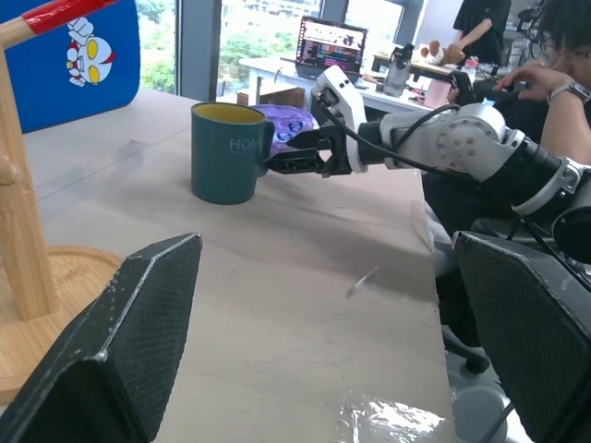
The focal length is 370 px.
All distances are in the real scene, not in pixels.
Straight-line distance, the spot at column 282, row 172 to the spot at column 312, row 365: 9.9 in.
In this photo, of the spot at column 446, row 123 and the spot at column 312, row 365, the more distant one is the spot at column 446, row 123.
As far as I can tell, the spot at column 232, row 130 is 14.0 in from the camera.
